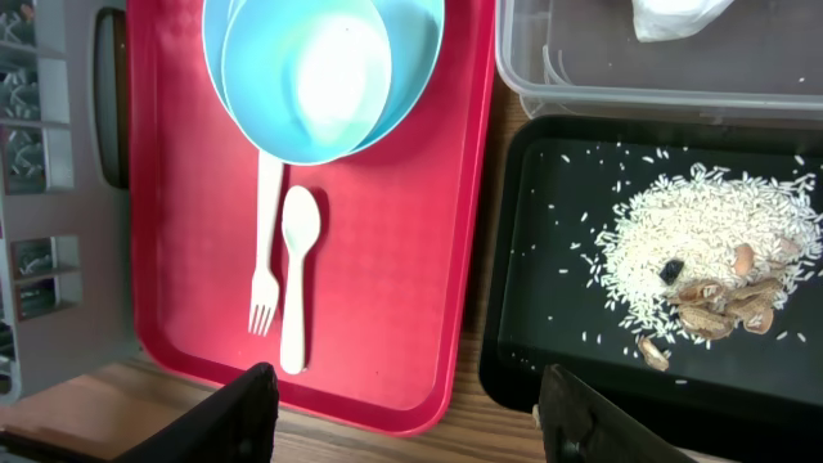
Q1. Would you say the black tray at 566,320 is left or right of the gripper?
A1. right

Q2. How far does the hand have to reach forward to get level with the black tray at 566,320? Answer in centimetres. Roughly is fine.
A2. 17

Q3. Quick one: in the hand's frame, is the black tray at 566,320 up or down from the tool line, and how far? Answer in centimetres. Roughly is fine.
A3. down: 11

